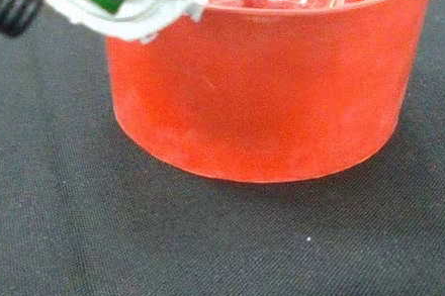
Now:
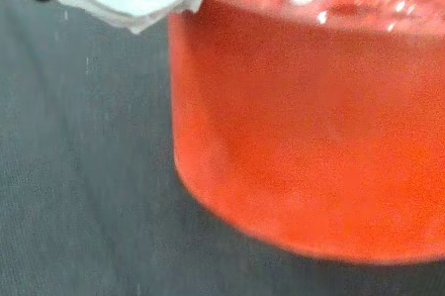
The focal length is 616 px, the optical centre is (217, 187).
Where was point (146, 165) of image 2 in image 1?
[91, 100]
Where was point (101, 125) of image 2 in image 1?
[64, 67]
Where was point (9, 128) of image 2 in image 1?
out of view
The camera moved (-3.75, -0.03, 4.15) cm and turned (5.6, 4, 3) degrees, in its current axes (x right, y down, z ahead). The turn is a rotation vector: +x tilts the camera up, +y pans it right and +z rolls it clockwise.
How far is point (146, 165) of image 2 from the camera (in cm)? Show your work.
In image 1: (91, 100)
Lens distortion: small
With the camera's turn undone = (91, 100) rotated by (-5.6, -4, -3) degrees = (44, 168)
Shift in x = 44 - 146 = -102 px
Pixels from centre = 44 - 217 = -173 px
Depth = (focal length * move right - pixels from centre * move ahead) / shift = (616 * (-3.75) - (-173) * 4.15) / (-102) = (-2310 - (-717.95)) / (-102) = -1592.05 / (-102) = 15.6 cm
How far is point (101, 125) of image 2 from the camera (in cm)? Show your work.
In image 1: (64, 67)
Lens distortion: small
With the camera's turn undone = (64, 67) rotated by (-5.6, -4, -3) degrees = (15, 136)
Shift in x = 15 - 101 = -86 px
Pixels from centre = 15 - 217 = -202 px
Depth = (focal length * move right - pixels from centre * move ahead) / shift = (616 * (-3.75) - (-202) * 4.15) / (-86) = (-2310 - (-838.3)) / (-86) = -1471.7 / (-86) = 17.1 cm
